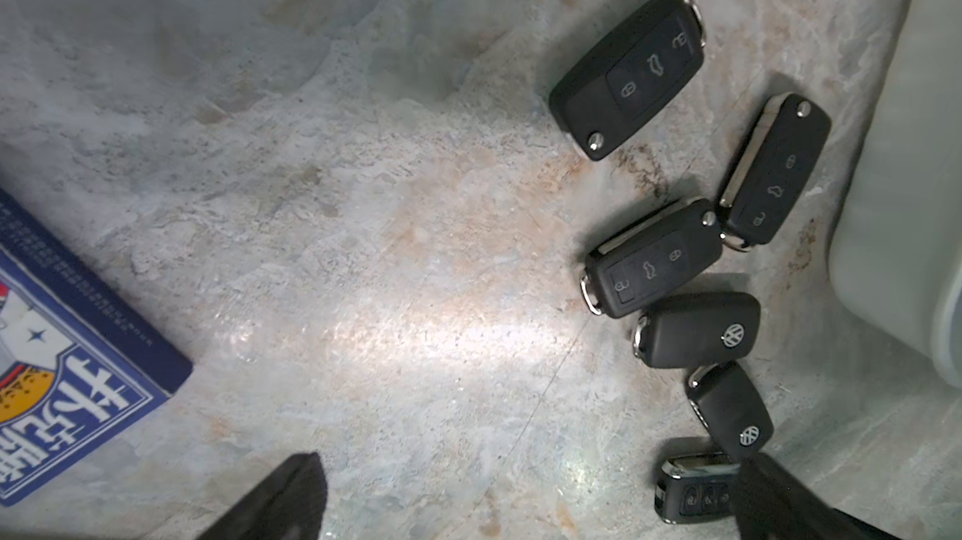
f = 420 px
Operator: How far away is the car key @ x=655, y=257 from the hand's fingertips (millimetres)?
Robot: approximately 110 mm
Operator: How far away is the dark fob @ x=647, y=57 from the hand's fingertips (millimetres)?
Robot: approximately 134 mm
